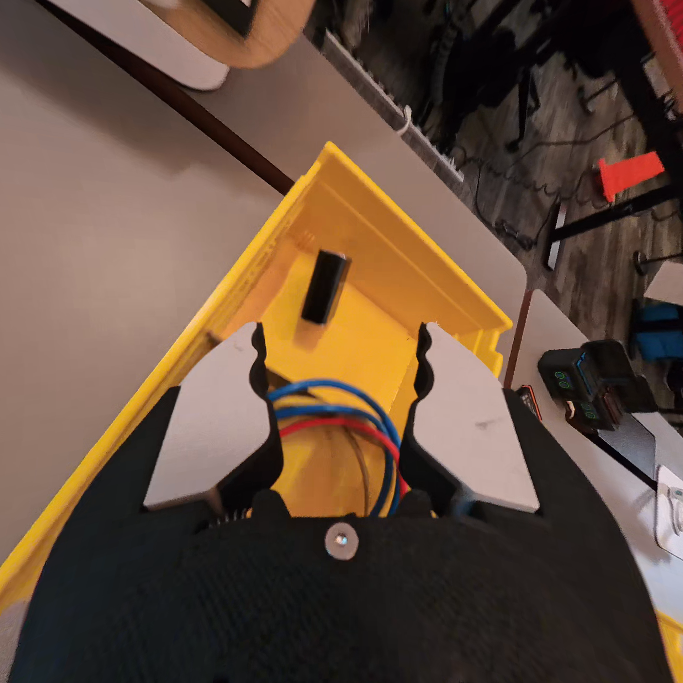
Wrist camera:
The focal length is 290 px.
**Question:** How far does the spot at <633, 348> lie from the point of view of this shot (inches)?
**Answer:** 97.1

**Question:** please estimate depth for the spot at <609, 175>
(Unit: inches)
**Answer:** 90.9

**Question:** Is it the spot at <498, 427> or the spot at <194, 302> that's farther from the camera?
**Answer:** spot at <194, 302>

**Question:** Report the depth difference of the spot at <529, 361> with respect to the spot at <428, 410>. (Unit: inches)
**Answer:** 14.5

**Question:** The spot at <533, 360> — depth (inches)?
**Answer:** 17.9

